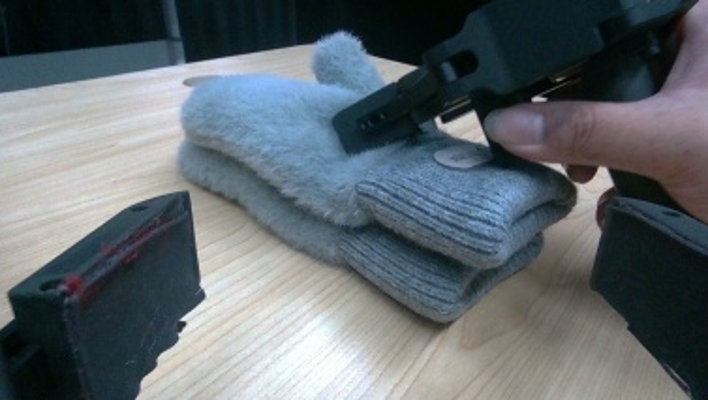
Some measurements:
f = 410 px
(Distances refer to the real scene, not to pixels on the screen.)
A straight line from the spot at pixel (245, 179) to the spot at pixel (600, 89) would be 17 centimeters long.
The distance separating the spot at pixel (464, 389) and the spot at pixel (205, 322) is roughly 10 centimeters.
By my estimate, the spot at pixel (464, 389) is 15 centimeters from the camera.
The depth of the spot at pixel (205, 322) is 17 centimeters.
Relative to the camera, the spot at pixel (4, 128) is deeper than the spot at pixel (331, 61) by 10 centimeters.
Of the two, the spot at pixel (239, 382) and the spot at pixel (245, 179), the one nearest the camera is the spot at pixel (239, 382).
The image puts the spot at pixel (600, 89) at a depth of 14 centimeters.
